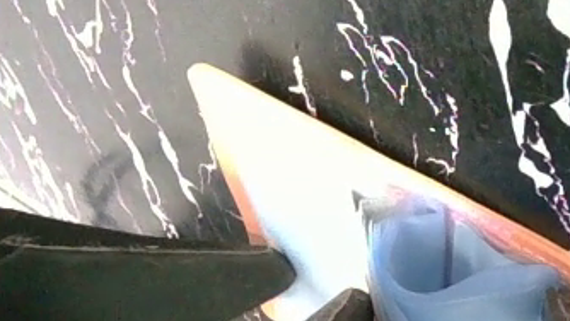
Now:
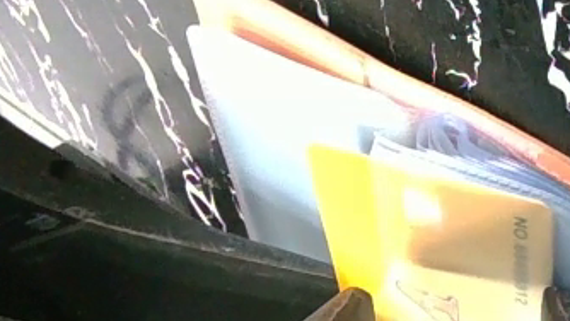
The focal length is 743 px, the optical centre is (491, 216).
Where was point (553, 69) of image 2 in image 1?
[523, 159]
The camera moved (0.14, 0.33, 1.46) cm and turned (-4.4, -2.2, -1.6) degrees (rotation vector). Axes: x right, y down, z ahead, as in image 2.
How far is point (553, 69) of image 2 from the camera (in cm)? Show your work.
Same point in image 1: (523, 159)
Lens distortion: small
Without the rotation = (523, 159) rotated by (4.4, 2.2, 1.6) degrees = (554, 102)
Shift in y = 102 - 69 = 33 px
Pixels from centre = 102 - 216 = -114 px
Depth = (focal length * move down - pixels from centre * move ahead) / shift = (743 * 0.33 - (-114) * 1.46) / 33 = (245.19 - (-166.44)) / 33 = 411.63 / 33 = 12.5 cm
